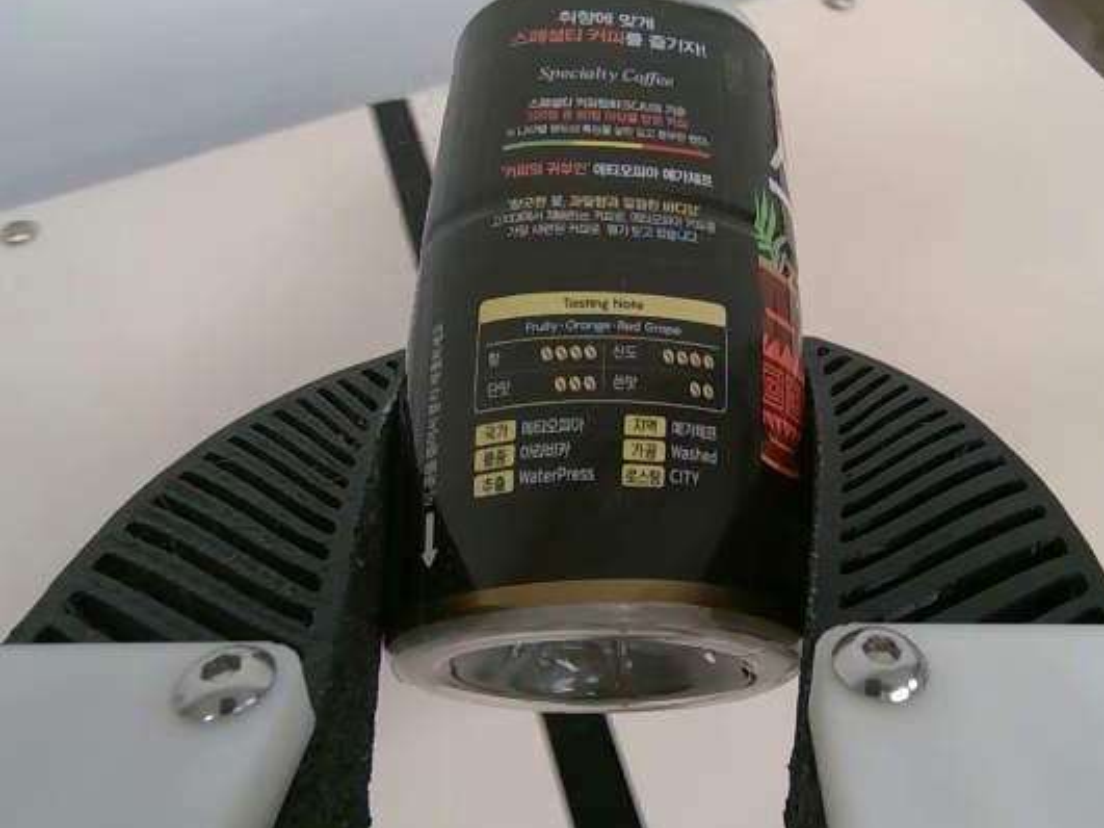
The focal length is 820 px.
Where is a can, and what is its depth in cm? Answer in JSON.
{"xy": [597, 552], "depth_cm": 8.9}
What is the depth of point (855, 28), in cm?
40.4
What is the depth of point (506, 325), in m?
0.098
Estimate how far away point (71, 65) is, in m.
0.368
